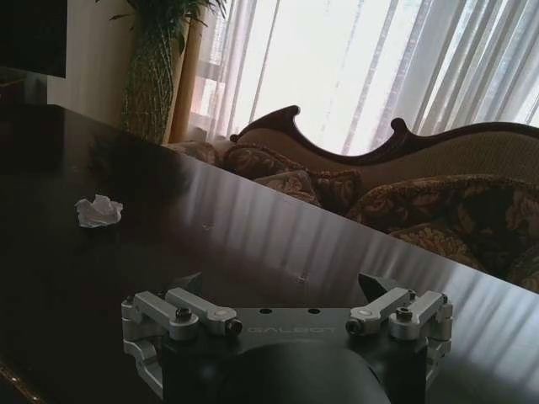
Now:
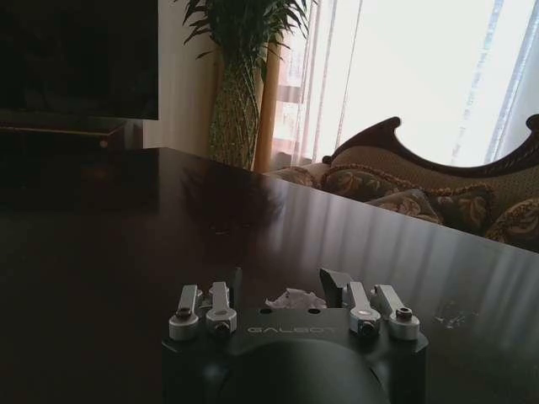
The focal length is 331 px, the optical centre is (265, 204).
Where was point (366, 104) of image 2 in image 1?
[278, 91]
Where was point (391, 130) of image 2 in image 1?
[290, 116]
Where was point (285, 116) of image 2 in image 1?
[203, 92]
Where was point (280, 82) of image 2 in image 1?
[199, 57]
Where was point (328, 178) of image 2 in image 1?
[230, 154]
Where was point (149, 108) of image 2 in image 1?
[56, 65]
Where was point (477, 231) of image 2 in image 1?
[344, 209]
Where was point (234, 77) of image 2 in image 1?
[150, 45]
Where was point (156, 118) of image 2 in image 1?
[63, 76]
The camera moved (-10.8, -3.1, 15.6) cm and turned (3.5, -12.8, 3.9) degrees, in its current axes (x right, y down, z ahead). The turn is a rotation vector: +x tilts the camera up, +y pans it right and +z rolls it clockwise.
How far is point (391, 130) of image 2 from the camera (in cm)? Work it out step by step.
Same point in image 1: (290, 116)
Lens distortion: small
Corrected for the turn = (290, 116) rotated by (-3.5, 12.8, -3.9) degrees = (360, 130)
Disparity in x = 360 − 391 = -31 px
Pixels from centre = 360 − 265 = 95 px
Depth = (focal length × move right − pixels from centre × move ahead) ÷ disparity = (331 × (-10.8) − 95 × 15.6) ÷ (-31) = (-3574.8 − 1482) ÷ (-31) = -5056.8 ÷ (-31) = 163.1 cm
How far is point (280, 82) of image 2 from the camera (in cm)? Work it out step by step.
Same point in image 1: (199, 57)
Lens distortion: small
Corrected for the turn = (199, 57) rotated by (-3.5, 12.8, -3.9) degrees = (266, 86)
Disparity in x = 266 − 280 = -14 px
Pixels from centre = 266 − 265 = 1 px
Depth = (focal length × move right − pixels from centre × move ahead) ÷ disparity = (331 × (-10.8) − 1 × 15.6) ÷ (-14) = (-3574.8 − 15.6) ÷ (-14) = -3590.4 ÷ (-14) = 256.5 cm
